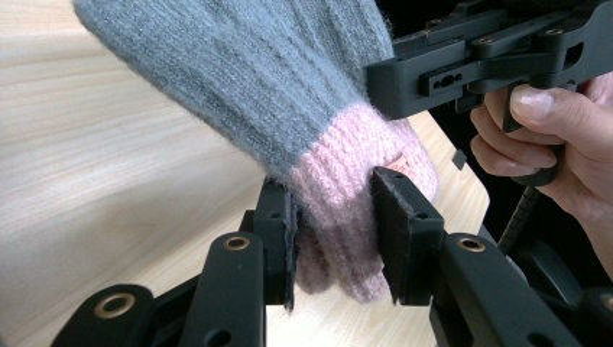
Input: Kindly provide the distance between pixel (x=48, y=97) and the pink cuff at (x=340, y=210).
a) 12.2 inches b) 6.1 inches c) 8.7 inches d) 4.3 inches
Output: c) 8.7 inches
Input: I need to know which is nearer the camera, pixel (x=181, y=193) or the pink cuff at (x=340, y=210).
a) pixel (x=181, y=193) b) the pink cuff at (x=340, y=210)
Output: b) the pink cuff at (x=340, y=210)
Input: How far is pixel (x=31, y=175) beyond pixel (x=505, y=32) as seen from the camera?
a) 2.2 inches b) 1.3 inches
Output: a) 2.2 inches
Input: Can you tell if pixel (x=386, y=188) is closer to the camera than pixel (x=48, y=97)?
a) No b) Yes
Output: b) Yes
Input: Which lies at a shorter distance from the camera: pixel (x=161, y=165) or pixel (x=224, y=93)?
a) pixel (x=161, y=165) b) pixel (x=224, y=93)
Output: b) pixel (x=224, y=93)
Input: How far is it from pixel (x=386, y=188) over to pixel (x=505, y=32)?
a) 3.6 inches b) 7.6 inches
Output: a) 3.6 inches
